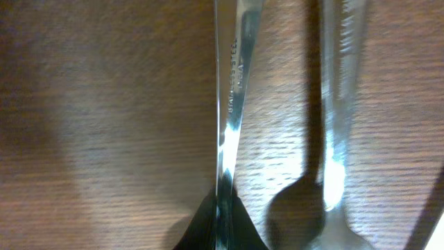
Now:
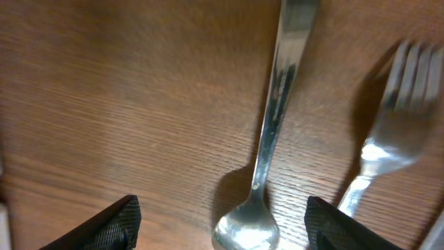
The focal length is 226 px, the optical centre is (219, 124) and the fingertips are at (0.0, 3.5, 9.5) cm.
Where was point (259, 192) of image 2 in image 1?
[335, 214]
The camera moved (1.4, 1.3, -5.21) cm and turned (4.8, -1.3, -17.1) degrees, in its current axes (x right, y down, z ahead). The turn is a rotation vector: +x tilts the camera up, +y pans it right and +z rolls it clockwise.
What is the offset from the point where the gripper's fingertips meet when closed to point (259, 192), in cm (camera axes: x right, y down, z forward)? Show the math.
Match in image 1: (335, 214)
Lens distortion: small
With the camera's turn undone = (335, 214) rotated by (-4.8, 1.3, 17.1) degrees = (310, 271)
Parallax in y = 271 - 192 = 79 px
Pixels from centre = 271 - 124 = 147 px
Depth = (focal length * move down - pixels from centre * move ahead) / parallax = (226 * 1.3 - 147 * (-5.21)) / 79 = (293.8 - (-765.87)) / 79 = 1059.67 / 79 = 13.4 cm
Right of the camera = (x - centre x) * depth / focal length = (259 - 219) * 13.4 / 226 = 2.4 cm
Down from the camera = (y - centre y) * depth / focal length = (192 - 124) * 13.4 / 226 = 4.0 cm
From the fingertips = (right, down, depth) - fingertips = (2.4, 4.0, 13.4) - (0.0, 3.5, 9.5) = (2.4, 0.5, 3.9) cm
Between the fingers? no
